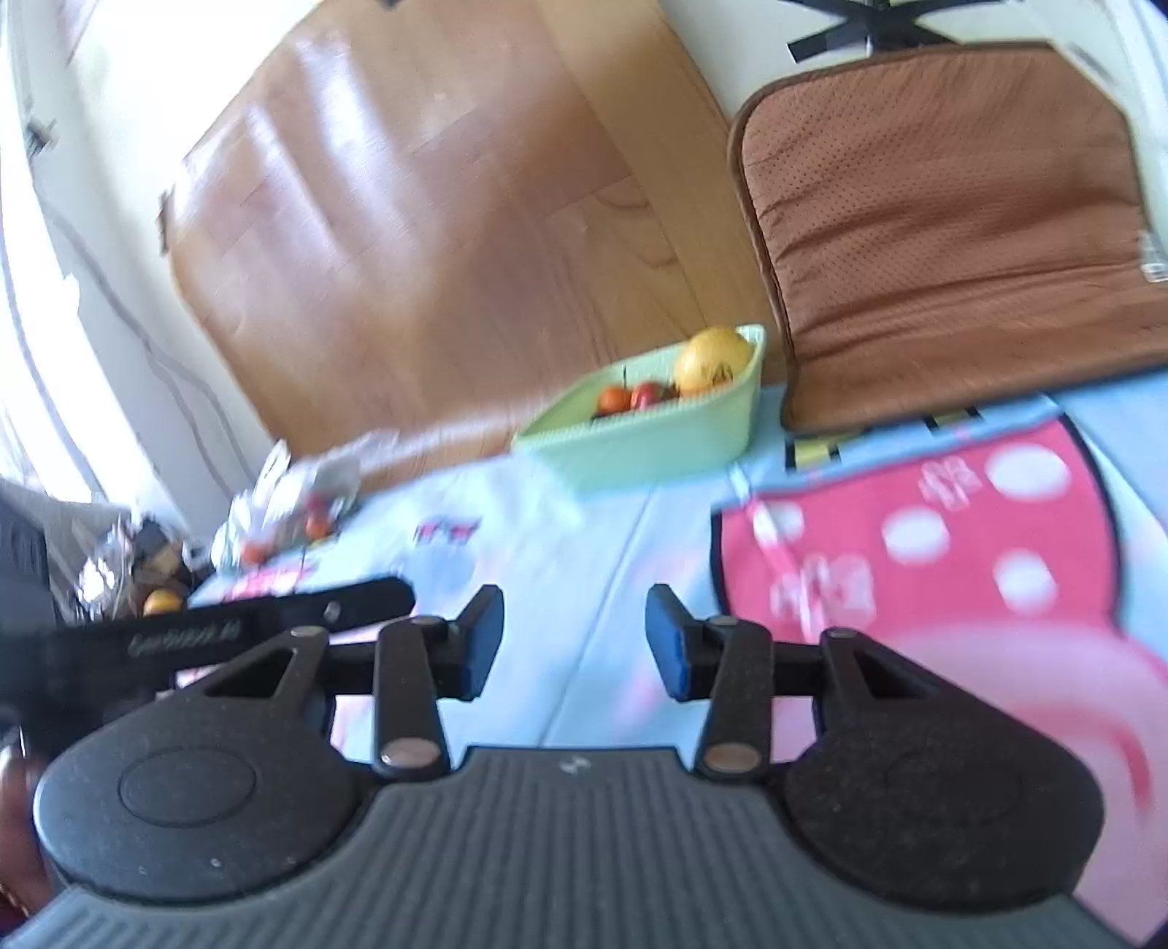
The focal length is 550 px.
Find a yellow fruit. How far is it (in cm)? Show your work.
Pixel: (712, 360)
Edges: (674, 377), (747, 340)
Apparent size = sqrt((747 - 674)**2 + (377 - 340)**2) = 82 px
True size ~ 6.1 cm
Depth = focal length * true size / apparent size = 550 * 6.1 / 82 = 40.9 cm
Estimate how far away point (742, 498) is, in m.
0.286
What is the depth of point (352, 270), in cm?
53.9
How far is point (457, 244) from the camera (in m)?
0.476
